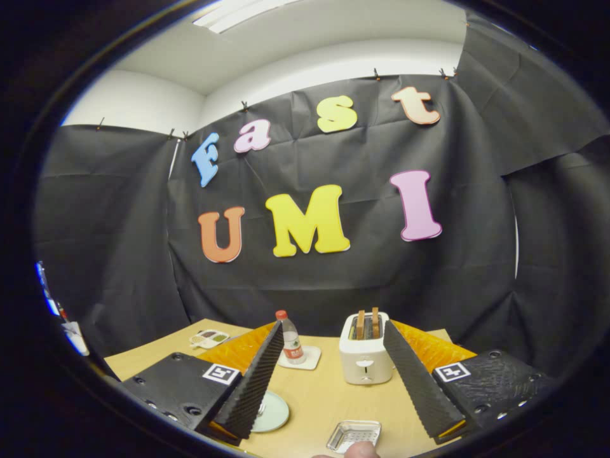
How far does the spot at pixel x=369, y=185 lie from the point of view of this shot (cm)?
76.8
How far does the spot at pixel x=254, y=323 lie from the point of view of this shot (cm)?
93.3
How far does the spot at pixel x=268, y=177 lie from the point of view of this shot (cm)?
94.2
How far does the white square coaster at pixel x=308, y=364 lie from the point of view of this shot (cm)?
50.3
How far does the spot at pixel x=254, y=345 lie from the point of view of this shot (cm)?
10.3
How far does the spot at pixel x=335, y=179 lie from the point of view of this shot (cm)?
82.3
